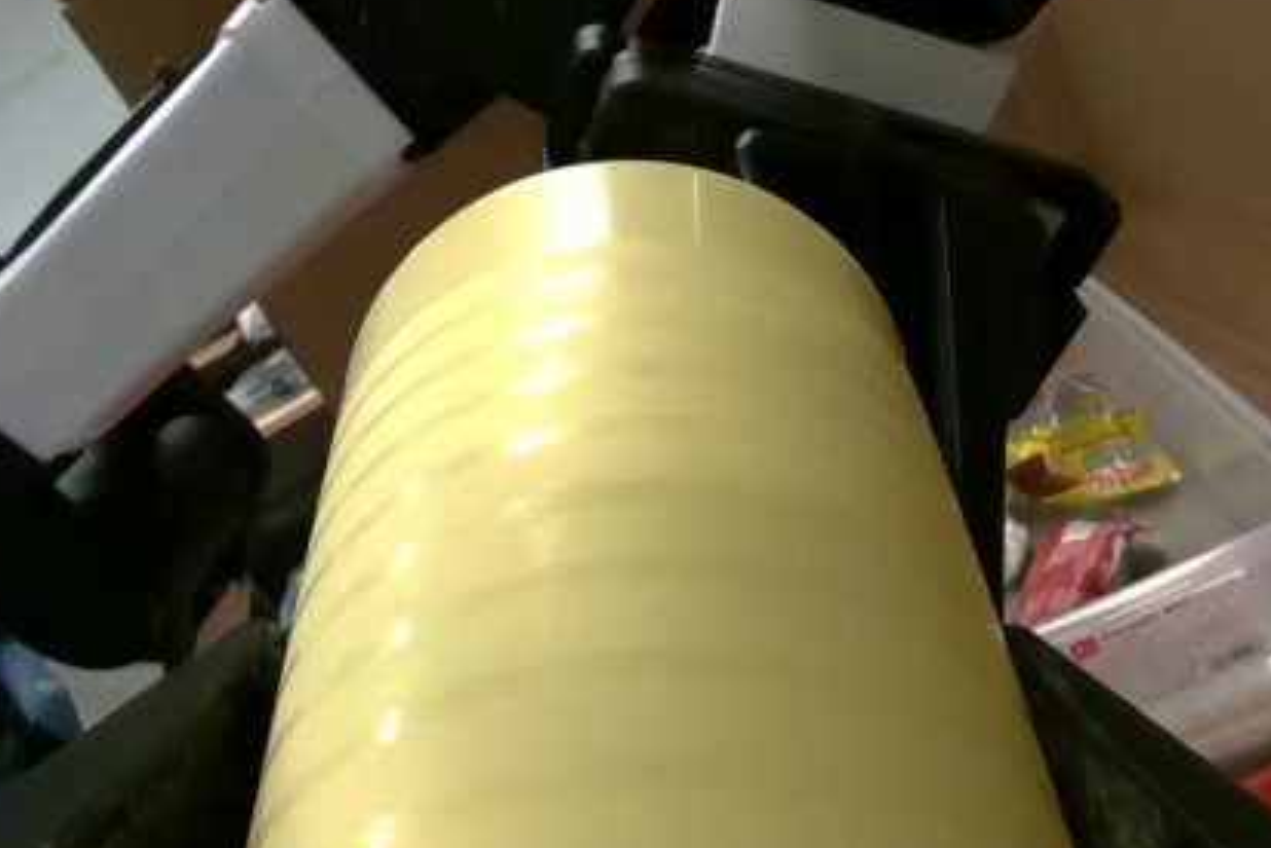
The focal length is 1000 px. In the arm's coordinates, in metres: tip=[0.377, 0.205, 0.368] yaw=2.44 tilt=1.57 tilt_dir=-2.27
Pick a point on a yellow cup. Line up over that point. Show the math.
Yellow cup: pixel (646, 658)
Where the gripper would land: (630, 672)
Offset right in the image ~ 0.012 m
Offset up in the image ~ -0.022 m
Image right, in the arm's axes = (cos(yaw), sin(yaw)) = (cos(2.44), sin(2.44)) = (-0.764, 0.645)
Image up, in the arm's axes = (-sin(yaw), cos(yaw)) = (-0.645, -0.764)
Move = offset right * image right + offset up * image up = 0.012 * (-0.764, 0.645) + (-0.022) * (-0.645, -0.764) = (0.005, 0.025) m
Goal = tip + move = (0.377, 0.205) + (0.005, 0.025) = (0.382, 0.230) m
Length of the move = sqrt(0.005**2 + 0.025**2) = 0.025 m
Lined up already (within 0.02 m)? 0.025 >= 0.02, so no
